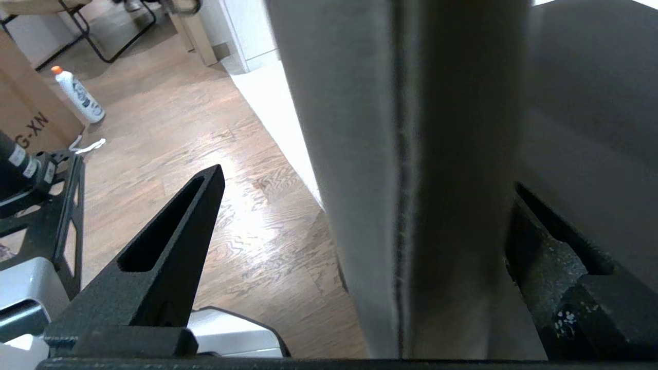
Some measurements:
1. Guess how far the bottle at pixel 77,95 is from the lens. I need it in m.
1.371 m
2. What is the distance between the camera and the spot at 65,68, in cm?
197.0 cm
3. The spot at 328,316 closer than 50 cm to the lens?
No
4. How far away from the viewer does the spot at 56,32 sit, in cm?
220.1 cm
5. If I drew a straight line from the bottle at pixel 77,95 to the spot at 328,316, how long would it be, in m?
1.414 m
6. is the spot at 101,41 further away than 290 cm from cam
No
